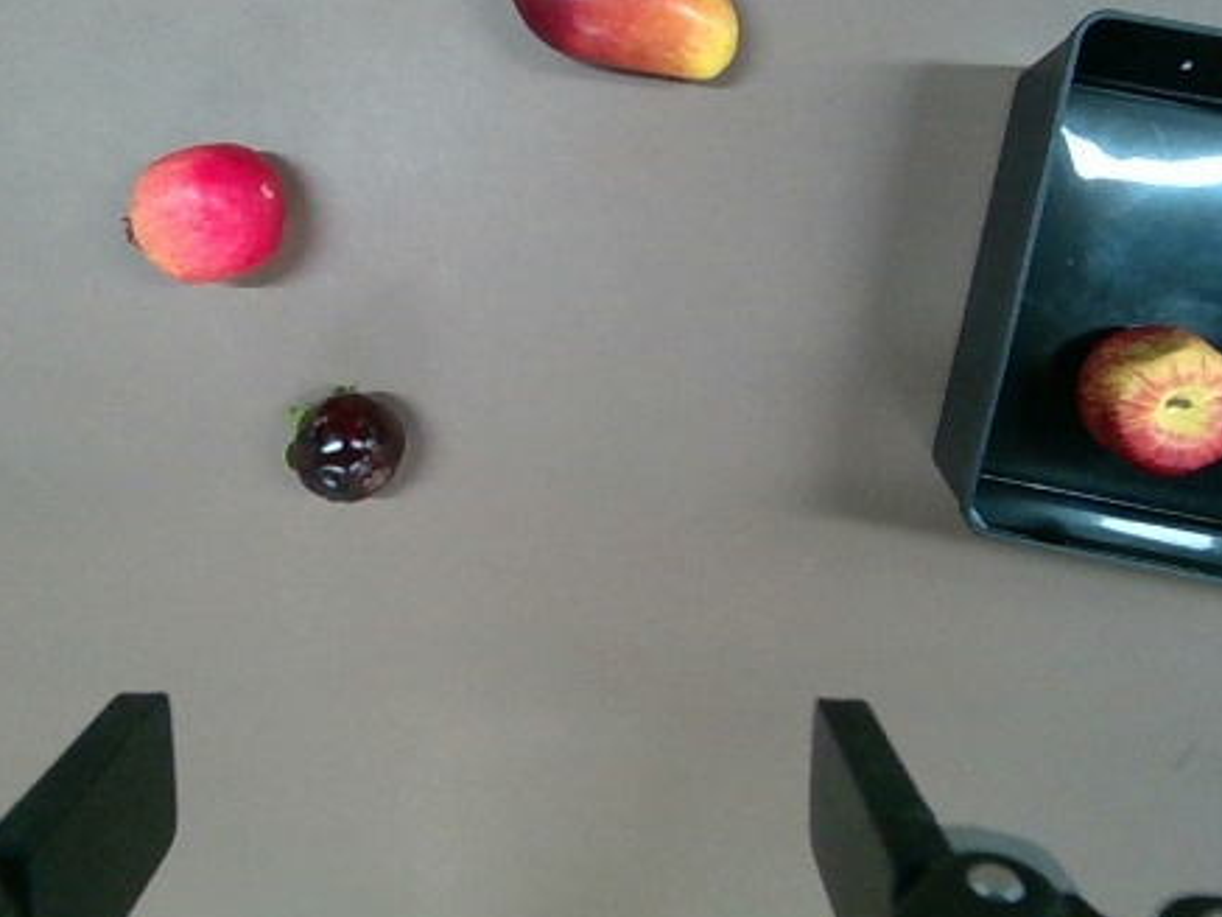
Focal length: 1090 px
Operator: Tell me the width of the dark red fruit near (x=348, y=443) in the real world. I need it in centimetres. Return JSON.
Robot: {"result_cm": 5.8}
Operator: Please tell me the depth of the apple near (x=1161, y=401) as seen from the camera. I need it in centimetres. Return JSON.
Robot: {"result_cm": 51.7}
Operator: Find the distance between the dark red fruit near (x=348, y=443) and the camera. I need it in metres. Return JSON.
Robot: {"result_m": 0.579}
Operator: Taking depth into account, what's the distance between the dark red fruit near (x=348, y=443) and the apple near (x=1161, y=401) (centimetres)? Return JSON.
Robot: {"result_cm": 40.7}
